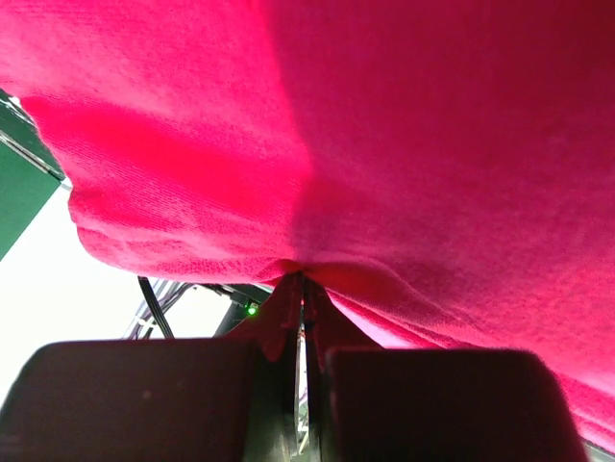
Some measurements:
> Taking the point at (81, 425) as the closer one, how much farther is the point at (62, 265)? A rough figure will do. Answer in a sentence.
The point at (62, 265) is farther by 46 centimeters.
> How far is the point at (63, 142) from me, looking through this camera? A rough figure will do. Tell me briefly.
Around 12 centimeters.
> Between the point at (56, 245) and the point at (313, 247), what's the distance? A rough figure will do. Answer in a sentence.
It comes to 48 centimeters.
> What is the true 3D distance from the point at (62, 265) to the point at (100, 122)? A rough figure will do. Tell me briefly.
Straight line: 47 centimeters.
